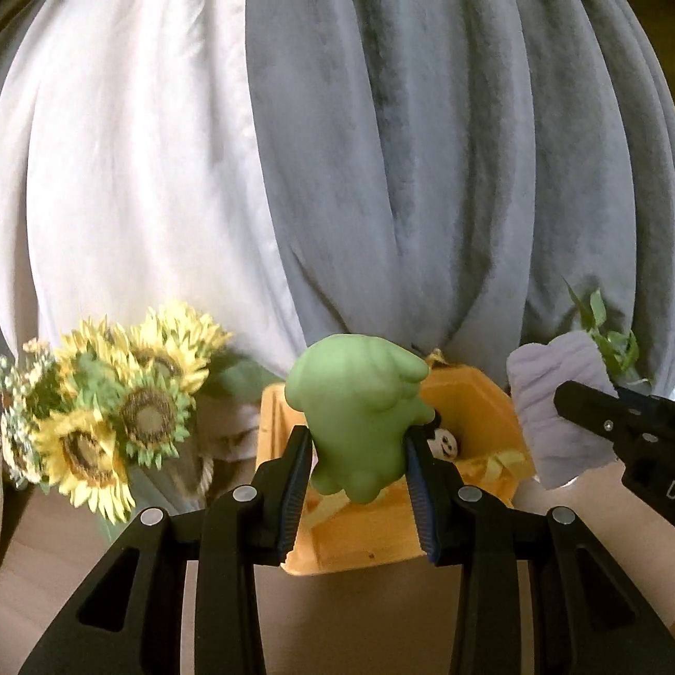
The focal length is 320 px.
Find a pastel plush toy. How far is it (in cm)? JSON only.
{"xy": [353, 388], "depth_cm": 10.4}
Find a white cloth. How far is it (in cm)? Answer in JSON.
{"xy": [125, 190], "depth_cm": 27.0}
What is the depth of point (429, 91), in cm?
27.9
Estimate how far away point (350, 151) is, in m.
0.289
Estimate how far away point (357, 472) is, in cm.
10.8
